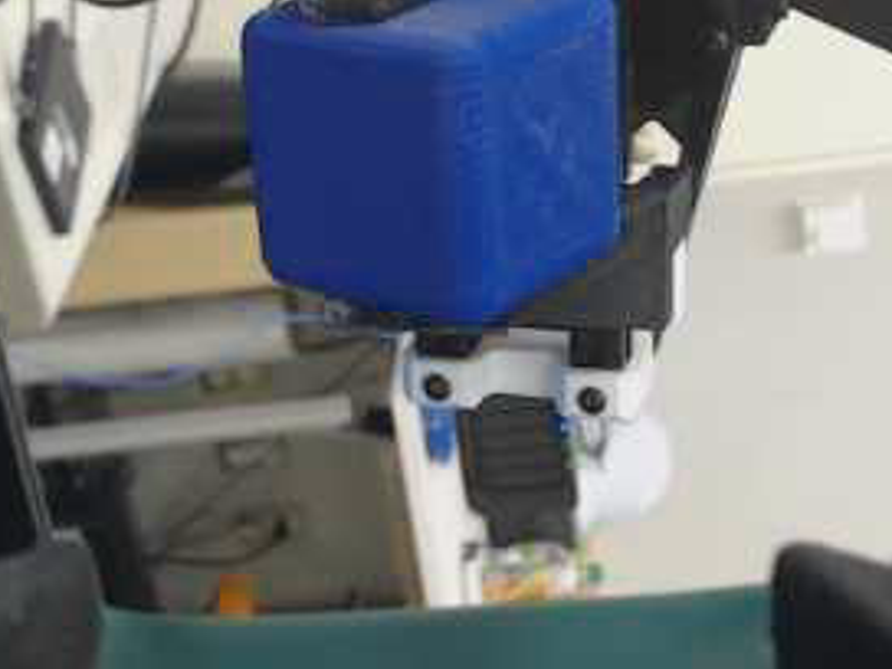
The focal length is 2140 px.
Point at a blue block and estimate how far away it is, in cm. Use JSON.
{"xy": [434, 142], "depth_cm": 28.3}
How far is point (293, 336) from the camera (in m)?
2.612
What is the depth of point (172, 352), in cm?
260.3
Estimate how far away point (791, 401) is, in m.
3.174
